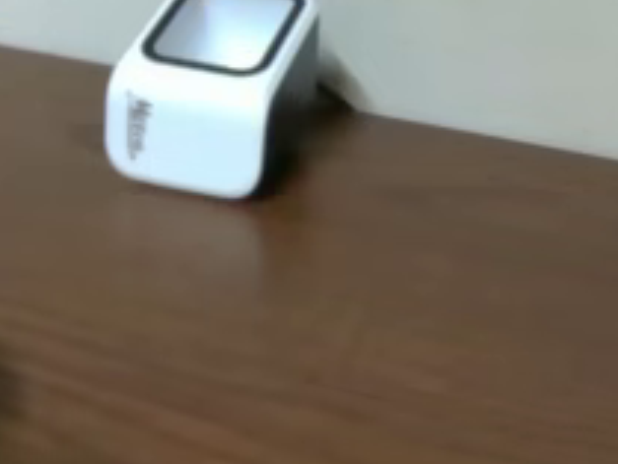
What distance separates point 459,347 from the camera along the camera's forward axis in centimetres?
41.0

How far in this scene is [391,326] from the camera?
423mm

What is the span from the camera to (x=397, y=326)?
424mm

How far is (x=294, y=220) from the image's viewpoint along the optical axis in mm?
507

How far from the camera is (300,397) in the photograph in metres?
0.381

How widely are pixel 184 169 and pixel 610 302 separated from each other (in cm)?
23.1

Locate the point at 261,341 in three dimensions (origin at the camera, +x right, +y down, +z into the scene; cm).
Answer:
(-1.8, 4.6, 41.3)

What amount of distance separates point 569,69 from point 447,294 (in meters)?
0.207

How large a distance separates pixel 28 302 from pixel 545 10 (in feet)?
1.103

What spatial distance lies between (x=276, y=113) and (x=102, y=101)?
0.551 feet

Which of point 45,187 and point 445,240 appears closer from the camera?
point 445,240

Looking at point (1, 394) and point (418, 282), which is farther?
point (418, 282)

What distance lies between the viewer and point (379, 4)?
606mm

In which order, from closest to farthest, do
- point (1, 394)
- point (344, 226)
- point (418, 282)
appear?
point (1, 394) → point (418, 282) → point (344, 226)

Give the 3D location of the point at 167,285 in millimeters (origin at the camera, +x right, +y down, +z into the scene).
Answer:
(-61, 24, 450)

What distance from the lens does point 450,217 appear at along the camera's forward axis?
515 millimetres

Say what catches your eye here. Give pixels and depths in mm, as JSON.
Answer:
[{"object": "little white scanner", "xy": [208, 90], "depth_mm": 505}]

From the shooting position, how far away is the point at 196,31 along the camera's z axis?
54.1cm
